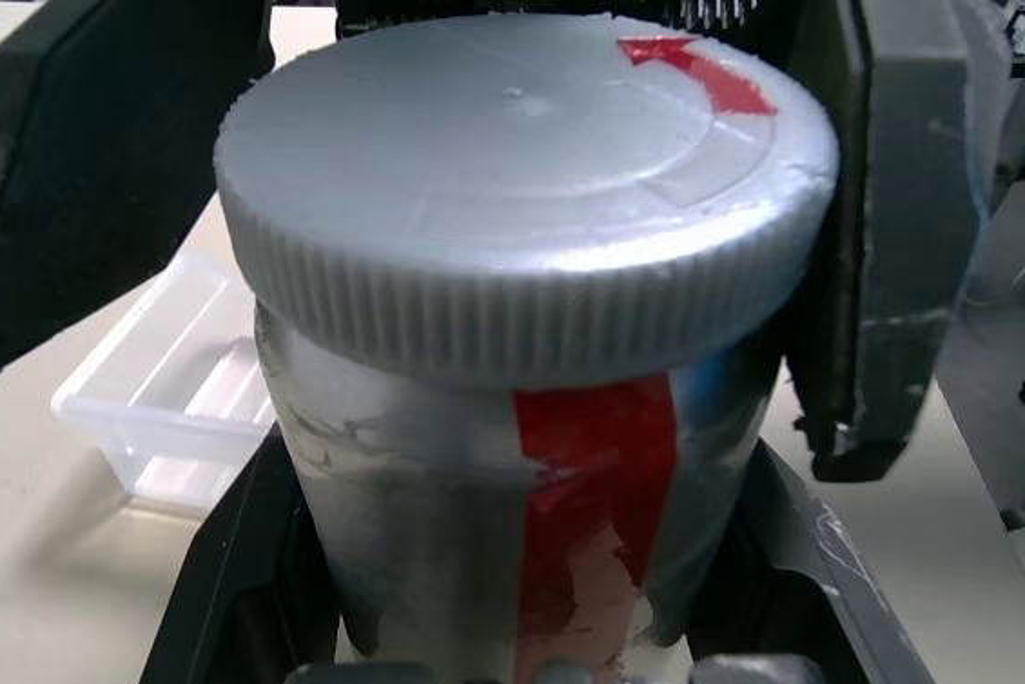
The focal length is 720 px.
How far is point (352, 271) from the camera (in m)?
0.057
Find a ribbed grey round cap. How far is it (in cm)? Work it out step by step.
Location: (503, 200)
Edge pixels: (222, 201), (828, 201)
Apparent size = 828 − 222 = 606 px
True size ≈ 5.3 cm
Distance = focal length × true size / apparent size = 720 × 5.3 / 606 = 6.3 cm
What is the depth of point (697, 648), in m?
0.100
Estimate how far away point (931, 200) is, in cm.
5.7
